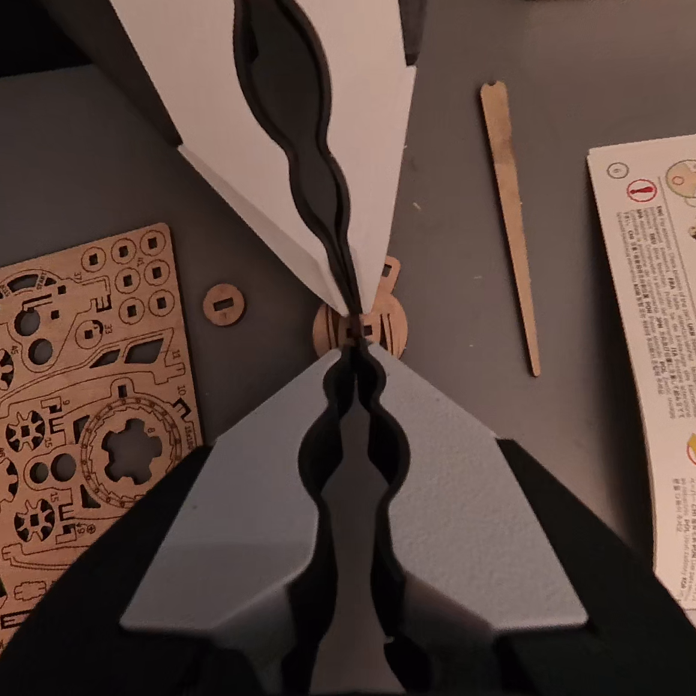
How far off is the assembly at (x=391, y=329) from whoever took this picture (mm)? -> 168 mm
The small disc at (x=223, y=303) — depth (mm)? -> 182 mm
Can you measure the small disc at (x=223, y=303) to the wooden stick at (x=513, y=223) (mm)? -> 106 mm
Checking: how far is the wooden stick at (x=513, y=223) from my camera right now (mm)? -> 167 mm
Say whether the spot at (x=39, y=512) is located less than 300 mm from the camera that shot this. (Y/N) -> Y
